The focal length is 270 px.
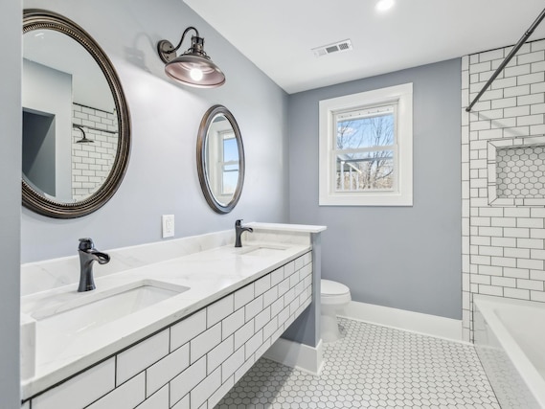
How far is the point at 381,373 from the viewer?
6.20ft

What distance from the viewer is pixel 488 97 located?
227 cm

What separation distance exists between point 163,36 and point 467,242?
2.77 meters

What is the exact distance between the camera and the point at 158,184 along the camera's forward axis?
1473mm

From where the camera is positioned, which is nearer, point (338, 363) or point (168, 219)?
point (168, 219)

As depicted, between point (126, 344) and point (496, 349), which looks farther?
point (496, 349)

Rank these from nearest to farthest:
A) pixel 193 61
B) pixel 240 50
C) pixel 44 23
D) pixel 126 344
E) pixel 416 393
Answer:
pixel 126 344 < pixel 44 23 < pixel 193 61 < pixel 416 393 < pixel 240 50

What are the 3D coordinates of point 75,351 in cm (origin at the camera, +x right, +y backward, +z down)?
(-42, -56, 31)

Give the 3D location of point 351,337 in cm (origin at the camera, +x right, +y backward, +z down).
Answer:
(70, -239, 119)

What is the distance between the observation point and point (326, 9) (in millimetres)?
1748

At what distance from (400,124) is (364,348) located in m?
2.04

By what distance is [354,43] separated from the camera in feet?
6.97

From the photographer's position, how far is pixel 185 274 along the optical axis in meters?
1.18

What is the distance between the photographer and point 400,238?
2.59 m

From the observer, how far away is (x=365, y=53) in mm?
2257

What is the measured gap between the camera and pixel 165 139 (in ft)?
4.97

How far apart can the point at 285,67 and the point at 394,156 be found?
1.36m

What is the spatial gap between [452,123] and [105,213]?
2.75m

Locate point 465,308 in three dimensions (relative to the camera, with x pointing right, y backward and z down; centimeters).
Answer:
(166, -234, 90)

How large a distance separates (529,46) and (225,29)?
2380 mm

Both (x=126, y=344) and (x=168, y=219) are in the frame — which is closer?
(x=126, y=344)

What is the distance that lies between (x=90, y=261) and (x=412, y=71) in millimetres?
2907

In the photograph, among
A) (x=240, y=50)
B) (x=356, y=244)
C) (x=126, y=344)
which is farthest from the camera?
(x=356, y=244)
